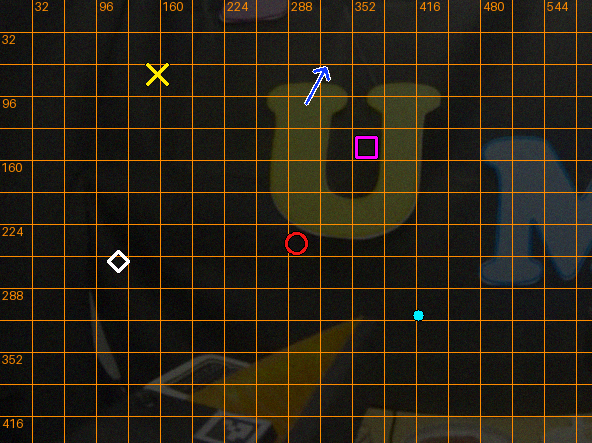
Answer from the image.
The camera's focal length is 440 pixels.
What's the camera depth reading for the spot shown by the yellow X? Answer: 100.1cm
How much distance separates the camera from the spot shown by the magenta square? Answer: 83.2cm
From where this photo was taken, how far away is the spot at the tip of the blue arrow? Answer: 85.5cm
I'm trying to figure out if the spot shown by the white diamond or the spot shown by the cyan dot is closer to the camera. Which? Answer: The spot shown by the cyan dot
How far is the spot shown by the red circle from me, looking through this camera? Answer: 89.1cm
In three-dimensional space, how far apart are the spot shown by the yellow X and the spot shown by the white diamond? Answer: 53.6cm
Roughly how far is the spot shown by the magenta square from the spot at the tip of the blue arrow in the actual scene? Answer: 21.6cm
